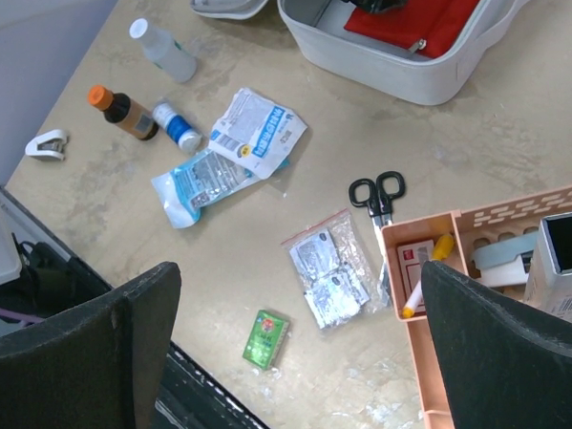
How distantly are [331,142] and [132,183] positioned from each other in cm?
30.5

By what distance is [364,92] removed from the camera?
0.50 meters

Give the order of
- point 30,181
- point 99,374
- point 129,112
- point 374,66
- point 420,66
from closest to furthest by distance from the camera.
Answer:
point 99,374
point 420,66
point 374,66
point 129,112
point 30,181

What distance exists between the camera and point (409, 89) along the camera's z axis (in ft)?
1.46

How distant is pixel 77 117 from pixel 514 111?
0.65 meters

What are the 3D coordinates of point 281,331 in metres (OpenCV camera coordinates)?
(-0.005, 0.129, 0.457)

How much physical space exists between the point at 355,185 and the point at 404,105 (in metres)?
0.11

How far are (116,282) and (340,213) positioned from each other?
332mm

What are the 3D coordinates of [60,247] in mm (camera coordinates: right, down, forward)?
(-342, 51, 641)

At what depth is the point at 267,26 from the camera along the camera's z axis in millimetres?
587

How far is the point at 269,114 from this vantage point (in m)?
0.53

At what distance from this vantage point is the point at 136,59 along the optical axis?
2.228 ft

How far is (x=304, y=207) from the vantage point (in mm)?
498

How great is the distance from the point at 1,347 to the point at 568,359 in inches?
3.86

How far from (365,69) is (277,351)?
1.077 ft

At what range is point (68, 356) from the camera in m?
0.08

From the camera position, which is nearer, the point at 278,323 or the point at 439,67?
the point at 439,67

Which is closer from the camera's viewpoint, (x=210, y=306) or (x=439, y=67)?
(x=439, y=67)

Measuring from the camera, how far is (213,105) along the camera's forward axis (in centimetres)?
59.1

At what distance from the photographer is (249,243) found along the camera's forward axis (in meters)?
0.52

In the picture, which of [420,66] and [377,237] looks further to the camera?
[377,237]

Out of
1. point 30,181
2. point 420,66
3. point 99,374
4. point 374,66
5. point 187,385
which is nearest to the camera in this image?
point 99,374

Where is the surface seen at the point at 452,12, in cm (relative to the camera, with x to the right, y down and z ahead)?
(18.4, -22.3, 45.3)
